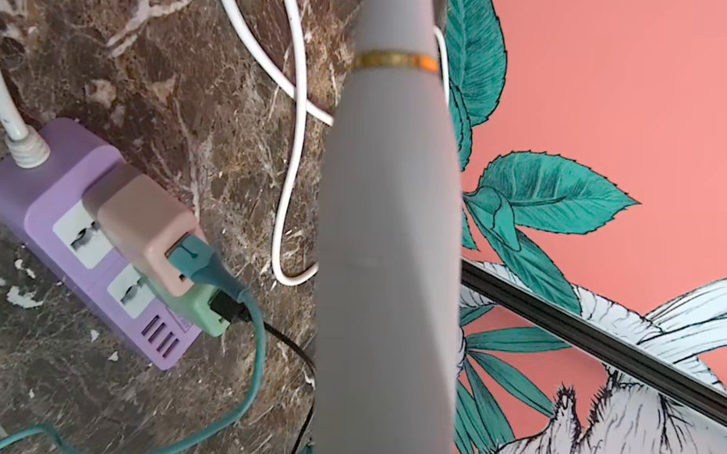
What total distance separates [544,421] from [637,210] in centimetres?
35.6

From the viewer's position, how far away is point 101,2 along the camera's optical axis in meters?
0.235

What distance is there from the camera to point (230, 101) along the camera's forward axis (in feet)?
1.088

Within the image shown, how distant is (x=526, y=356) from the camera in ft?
2.931

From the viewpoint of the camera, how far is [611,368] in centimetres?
87.0

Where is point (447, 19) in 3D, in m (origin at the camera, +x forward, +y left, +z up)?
(0.576, -0.094, 0.216)

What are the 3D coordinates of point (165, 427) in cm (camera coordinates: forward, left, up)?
(42.3, 15.5, -14.7)

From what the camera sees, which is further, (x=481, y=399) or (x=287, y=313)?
(x=481, y=399)

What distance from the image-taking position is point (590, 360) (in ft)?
2.886

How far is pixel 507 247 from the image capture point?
2.878ft

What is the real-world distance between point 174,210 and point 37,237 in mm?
56

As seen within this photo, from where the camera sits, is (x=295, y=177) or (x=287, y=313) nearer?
(x=295, y=177)

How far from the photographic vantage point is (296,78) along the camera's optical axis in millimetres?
349

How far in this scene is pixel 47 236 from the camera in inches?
8.86

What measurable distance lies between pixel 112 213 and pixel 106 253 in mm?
41

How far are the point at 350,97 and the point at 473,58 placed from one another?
61.2cm

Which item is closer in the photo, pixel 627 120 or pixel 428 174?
pixel 428 174

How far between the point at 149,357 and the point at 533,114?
52.3cm

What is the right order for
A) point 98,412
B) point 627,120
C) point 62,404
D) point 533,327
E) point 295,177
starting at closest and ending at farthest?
point 62,404
point 98,412
point 295,177
point 627,120
point 533,327

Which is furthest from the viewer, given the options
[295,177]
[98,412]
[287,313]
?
[287,313]

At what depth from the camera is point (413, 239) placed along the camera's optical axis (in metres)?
0.077

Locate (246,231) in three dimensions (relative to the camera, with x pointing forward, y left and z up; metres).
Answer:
(0.405, 0.089, -0.003)

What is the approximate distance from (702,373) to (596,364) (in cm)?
15.4
